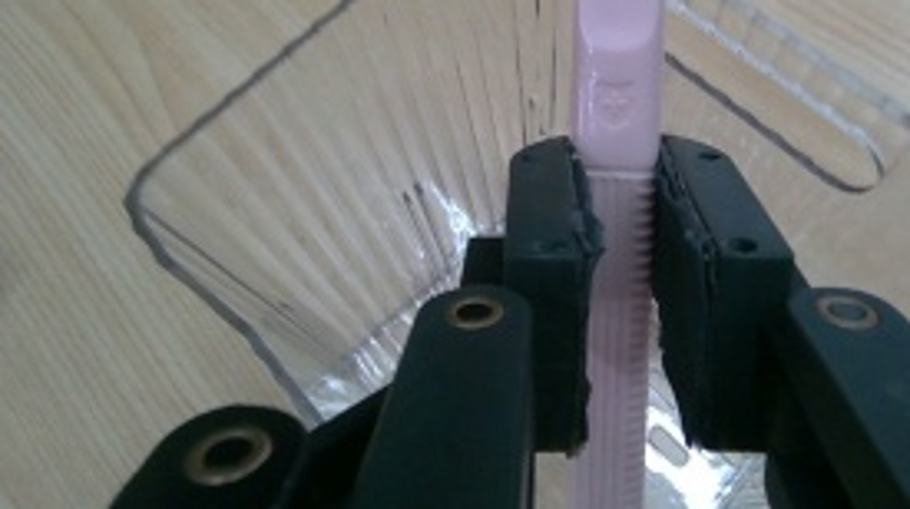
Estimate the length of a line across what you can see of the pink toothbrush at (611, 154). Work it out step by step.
True size ≈ 1.0 cm
Endpoints: (579, 153), (655, 156)
Size in pixels = √((655 - 579)² + (156 - 153)²) = 76 px
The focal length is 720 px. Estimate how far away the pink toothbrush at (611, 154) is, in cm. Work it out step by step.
Depth = focal length × true size / size in pixels = 720 × 1.0 / 76 = 9.5 cm
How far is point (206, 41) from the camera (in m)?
0.258
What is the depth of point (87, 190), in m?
0.229
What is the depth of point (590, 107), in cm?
9.5
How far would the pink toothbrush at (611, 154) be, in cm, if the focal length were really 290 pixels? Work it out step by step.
Depth = focal length × true size / size in pixels = 290 × 1.0 / 76 = 3.8 cm
